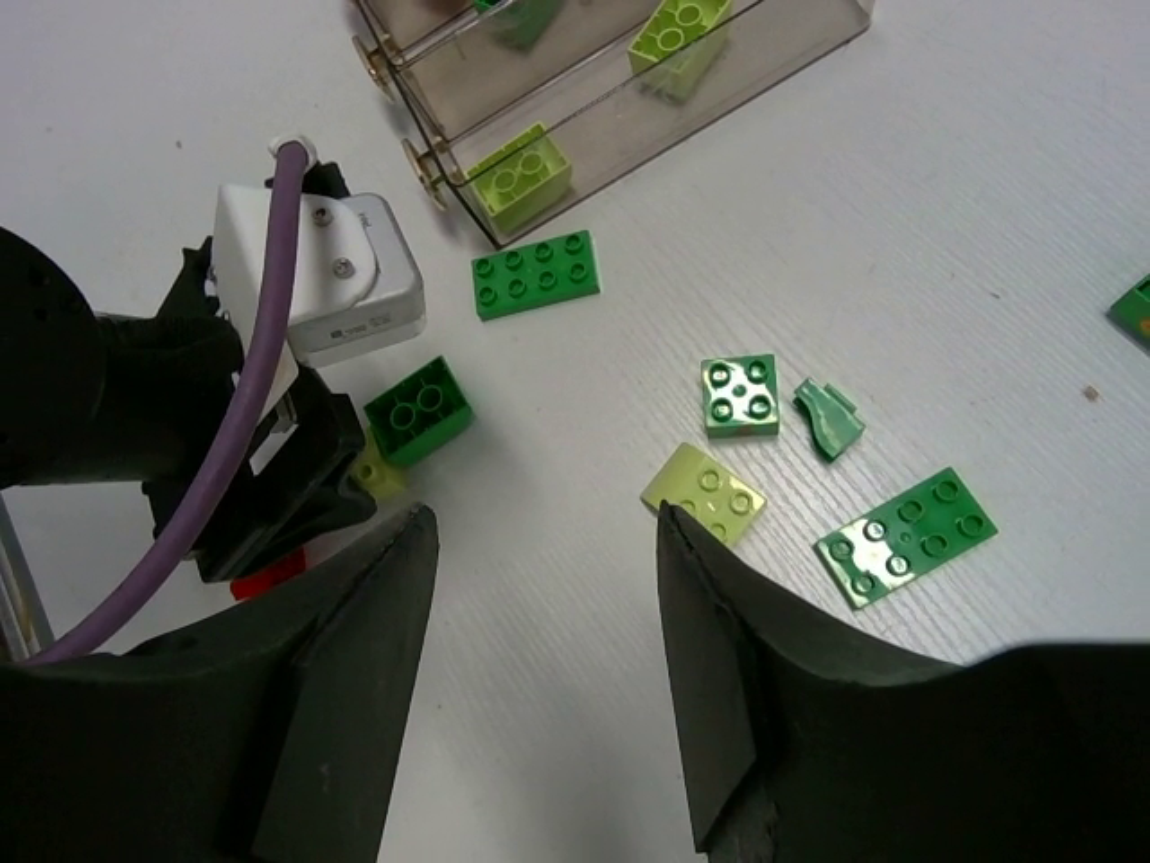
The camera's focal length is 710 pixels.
How far does the camera sit from the yellow-green lego at <692, 480>? Reply in plain English.
=> 11.9 inches or so.
With the gripper opened to 0.57 inches, will the green brick at <937, 520> fit between the fingers? True or false?
=> False.
Need the green brick at <937, 520>'s length. Reply in plain English.
=> About 2.5 inches, I think.
Now find how far the green brick at <937, 520> is from the yellow-green lego at <692, 480>. Reply in plain English.
=> The distance is about 3.9 inches.
Let me know the depth of the green brick at <937, 520>. Reply in plain English.
=> Roughly 11.1 inches.
